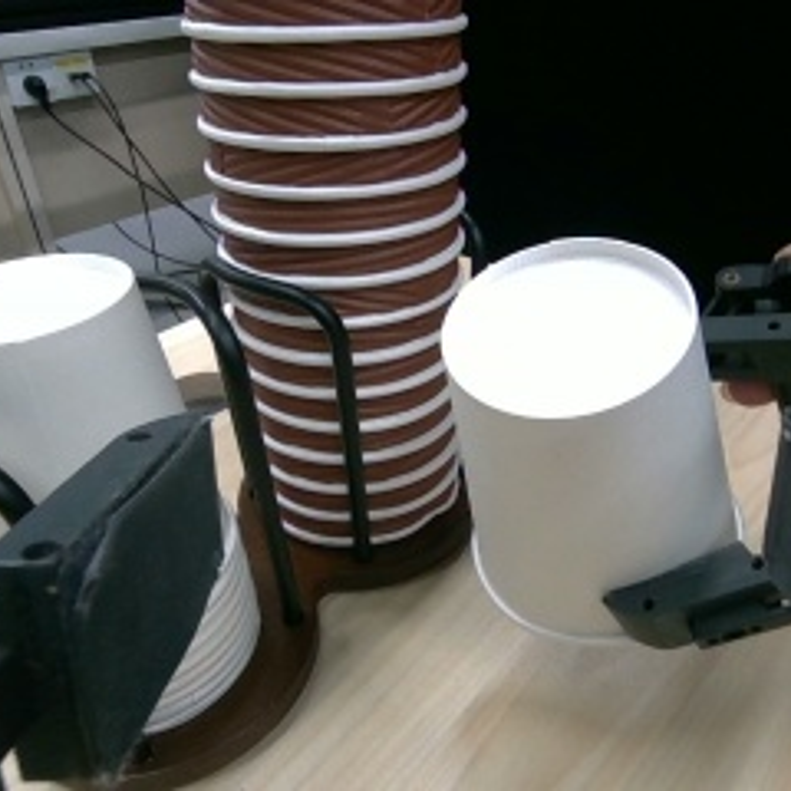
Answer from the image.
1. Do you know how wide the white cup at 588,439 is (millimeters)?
58 mm wide.
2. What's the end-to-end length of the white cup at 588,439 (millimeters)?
85 mm.
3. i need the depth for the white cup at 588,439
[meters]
About 0.147 m.
